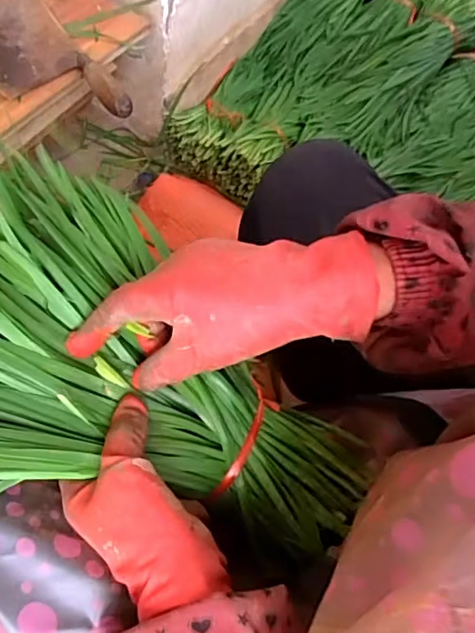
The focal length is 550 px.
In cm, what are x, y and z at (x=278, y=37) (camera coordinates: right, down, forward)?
(6.2, -52.6, 109.3)

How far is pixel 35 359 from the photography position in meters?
0.33

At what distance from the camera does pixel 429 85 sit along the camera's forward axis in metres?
1.13

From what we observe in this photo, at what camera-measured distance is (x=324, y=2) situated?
3.655 ft

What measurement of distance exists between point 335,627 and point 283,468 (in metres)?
0.14

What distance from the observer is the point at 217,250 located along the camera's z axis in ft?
1.07

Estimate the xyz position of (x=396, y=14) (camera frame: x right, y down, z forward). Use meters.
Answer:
(0.278, -0.561, 1.124)

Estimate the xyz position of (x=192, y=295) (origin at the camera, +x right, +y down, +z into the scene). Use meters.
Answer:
(-0.028, -0.011, 0.309)

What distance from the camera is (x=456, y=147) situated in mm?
1091

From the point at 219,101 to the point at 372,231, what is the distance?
0.76 meters

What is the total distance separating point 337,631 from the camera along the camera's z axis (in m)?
0.25

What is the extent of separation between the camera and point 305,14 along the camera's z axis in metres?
1.11

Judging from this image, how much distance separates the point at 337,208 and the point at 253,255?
19.7 centimetres

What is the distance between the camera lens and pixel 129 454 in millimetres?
310

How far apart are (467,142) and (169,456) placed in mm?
961

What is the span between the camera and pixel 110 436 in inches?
12.47
